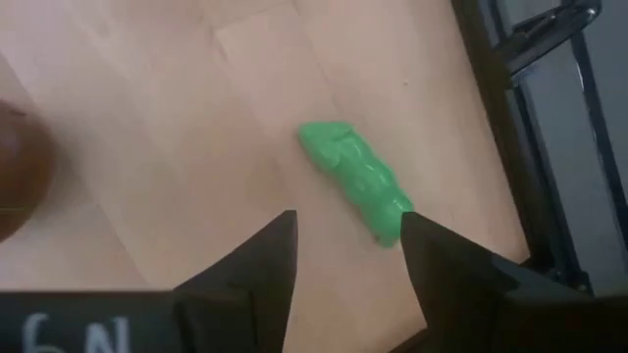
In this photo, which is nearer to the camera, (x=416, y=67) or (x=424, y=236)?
(x=424, y=236)

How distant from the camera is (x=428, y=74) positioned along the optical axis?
7.95 inches

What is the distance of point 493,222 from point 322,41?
6.74 inches

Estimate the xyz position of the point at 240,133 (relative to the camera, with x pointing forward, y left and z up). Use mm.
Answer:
(174, 39, 23)

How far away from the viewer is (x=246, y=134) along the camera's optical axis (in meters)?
0.175

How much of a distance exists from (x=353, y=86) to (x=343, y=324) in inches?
5.81

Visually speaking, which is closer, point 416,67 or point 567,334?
point 567,334

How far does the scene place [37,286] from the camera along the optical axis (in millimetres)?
155

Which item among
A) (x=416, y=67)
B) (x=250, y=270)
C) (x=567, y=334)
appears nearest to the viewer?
(x=567, y=334)

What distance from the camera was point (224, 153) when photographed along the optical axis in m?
0.173

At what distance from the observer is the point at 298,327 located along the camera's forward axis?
7.62 inches

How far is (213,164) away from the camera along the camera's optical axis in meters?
0.172

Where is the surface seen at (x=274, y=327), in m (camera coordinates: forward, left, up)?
(0.081, 0.010, -0.039)

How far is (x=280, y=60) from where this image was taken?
176 millimetres

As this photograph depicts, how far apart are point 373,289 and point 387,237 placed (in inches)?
1.60

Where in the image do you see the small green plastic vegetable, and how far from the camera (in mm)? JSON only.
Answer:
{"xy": [355, 180], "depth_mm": 170}

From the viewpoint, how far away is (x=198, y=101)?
167 millimetres
